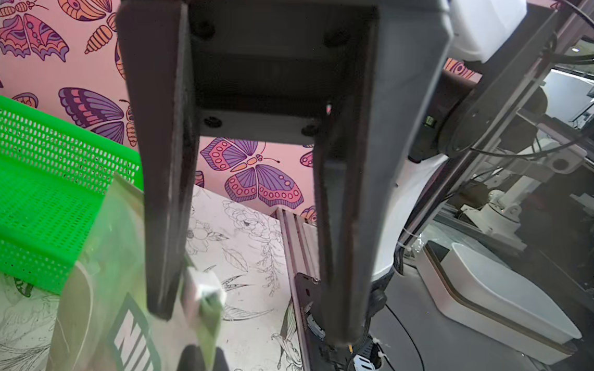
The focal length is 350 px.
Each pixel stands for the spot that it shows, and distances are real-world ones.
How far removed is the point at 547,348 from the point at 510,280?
129mm

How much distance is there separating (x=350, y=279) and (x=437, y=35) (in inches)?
2.55

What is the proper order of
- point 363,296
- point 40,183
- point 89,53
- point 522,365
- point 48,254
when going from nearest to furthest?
point 363,296 < point 48,254 < point 40,183 < point 89,53 < point 522,365

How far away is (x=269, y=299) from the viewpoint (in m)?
0.591

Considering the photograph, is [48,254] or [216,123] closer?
[216,123]

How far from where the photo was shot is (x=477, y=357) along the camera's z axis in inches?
30.93

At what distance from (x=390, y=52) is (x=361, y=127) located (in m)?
0.020

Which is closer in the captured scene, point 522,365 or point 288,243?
point 288,243

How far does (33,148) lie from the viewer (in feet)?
1.617

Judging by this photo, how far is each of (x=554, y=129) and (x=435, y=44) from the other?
775mm

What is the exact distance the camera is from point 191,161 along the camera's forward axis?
0.119 meters

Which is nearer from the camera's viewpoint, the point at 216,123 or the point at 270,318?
the point at 216,123

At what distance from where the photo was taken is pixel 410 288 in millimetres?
873

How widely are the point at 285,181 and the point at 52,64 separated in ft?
1.857

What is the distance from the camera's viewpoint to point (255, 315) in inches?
21.58

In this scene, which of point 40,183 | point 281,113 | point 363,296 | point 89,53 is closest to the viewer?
point 363,296

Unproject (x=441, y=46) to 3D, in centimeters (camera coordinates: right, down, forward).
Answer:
(3.6, -3.5, 10.4)

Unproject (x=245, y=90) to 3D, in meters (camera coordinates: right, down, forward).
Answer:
(-0.021, -0.035, 0.137)

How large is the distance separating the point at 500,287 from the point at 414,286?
0.155 metres

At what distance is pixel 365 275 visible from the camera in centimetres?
9.8

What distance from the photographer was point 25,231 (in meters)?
0.416

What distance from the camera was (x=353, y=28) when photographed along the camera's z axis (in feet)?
0.359

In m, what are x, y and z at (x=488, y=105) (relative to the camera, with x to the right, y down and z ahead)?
(0.172, -0.072, 0.387)
